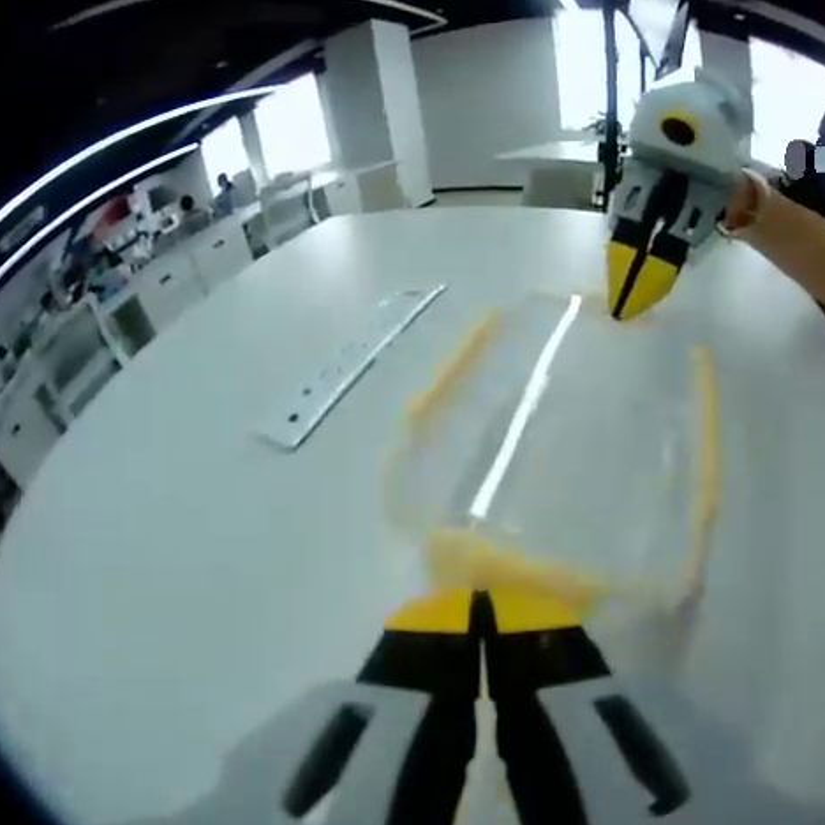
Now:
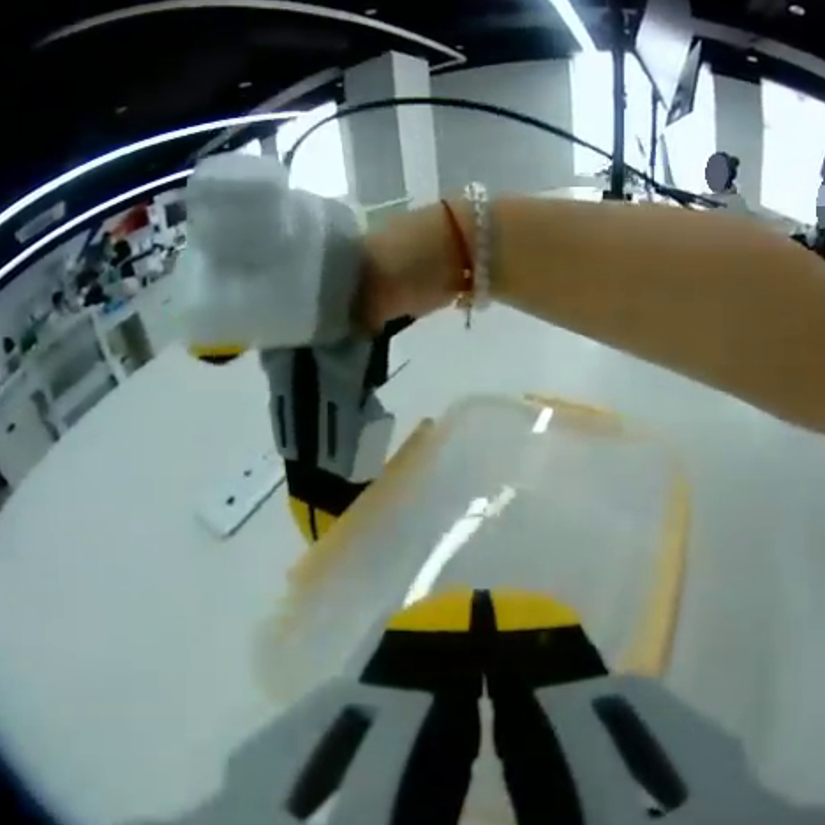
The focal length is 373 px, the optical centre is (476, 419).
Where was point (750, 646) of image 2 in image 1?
[786, 490]
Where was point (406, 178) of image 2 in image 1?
[393, 142]
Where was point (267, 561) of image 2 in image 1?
[345, 457]
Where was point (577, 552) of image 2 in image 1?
[631, 416]
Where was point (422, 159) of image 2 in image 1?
[407, 122]
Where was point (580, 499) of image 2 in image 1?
[625, 378]
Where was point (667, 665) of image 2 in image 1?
[724, 502]
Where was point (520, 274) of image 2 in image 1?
moved
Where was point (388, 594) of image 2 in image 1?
[475, 463]
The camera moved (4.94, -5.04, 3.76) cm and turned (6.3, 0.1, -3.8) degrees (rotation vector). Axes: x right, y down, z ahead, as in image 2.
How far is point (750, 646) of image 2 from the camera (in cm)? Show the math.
Match in image 1: (786, 490)
Lens distortion: too large to triangulate
Depth ≈ 14.5 cm
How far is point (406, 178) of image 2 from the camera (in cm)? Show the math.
Match in image 1: (393, 142)
Lens distortion: too large to triangulate
Depth ≈ 360.5 cm
